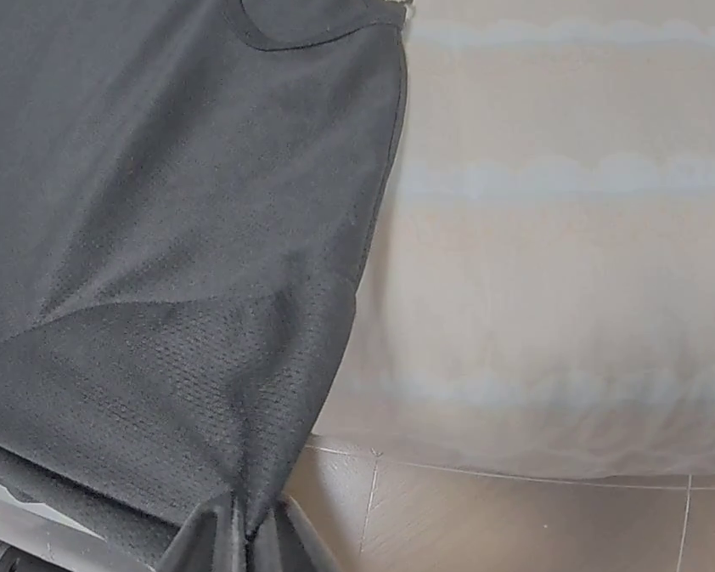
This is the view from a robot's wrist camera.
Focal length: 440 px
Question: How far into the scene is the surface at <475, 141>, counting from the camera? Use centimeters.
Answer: around 16.5cm

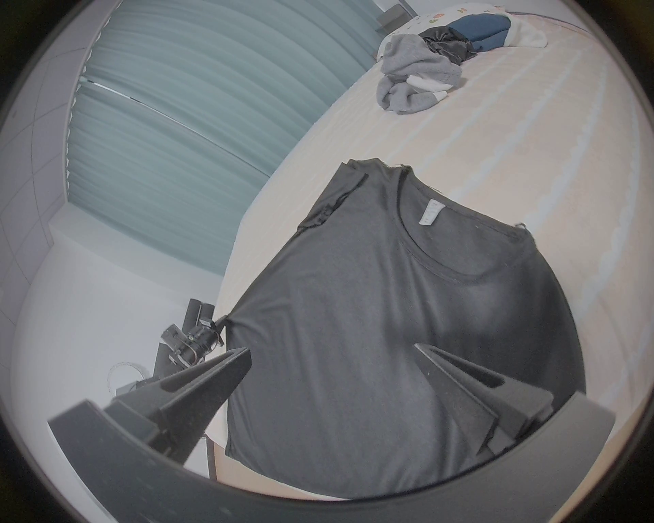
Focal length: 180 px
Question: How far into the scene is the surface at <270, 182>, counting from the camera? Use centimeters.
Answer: around 109.7cm

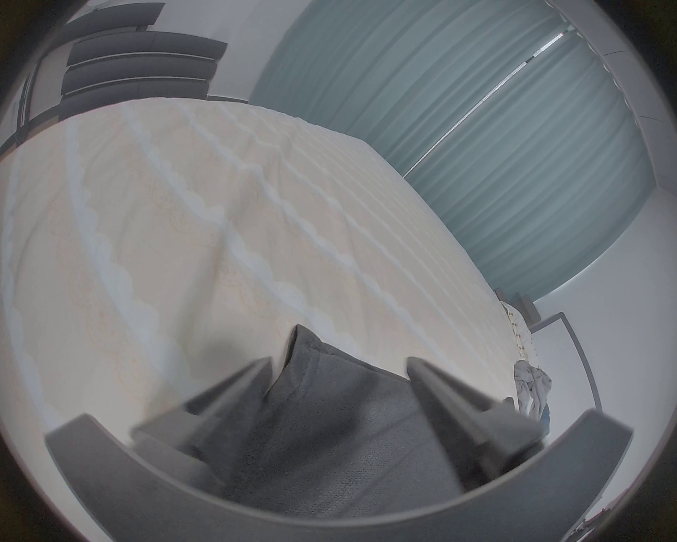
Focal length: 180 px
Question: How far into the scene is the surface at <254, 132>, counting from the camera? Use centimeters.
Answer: around 22.6cm

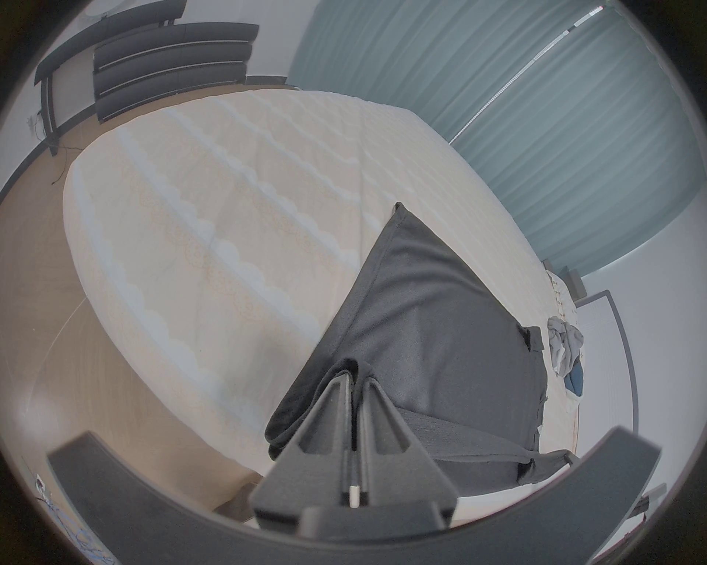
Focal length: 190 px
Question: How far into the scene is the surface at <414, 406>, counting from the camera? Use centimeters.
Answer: around 15.2cm

